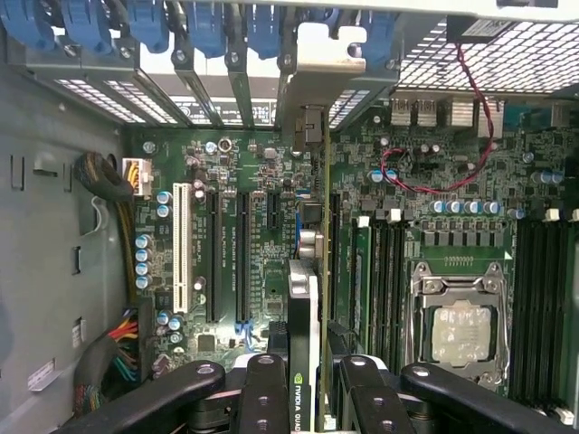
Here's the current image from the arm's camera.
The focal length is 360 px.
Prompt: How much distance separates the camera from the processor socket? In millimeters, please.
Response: 255 millimetres

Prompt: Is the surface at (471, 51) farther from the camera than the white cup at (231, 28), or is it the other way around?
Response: not found

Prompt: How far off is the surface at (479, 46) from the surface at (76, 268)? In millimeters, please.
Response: 221 millimetres

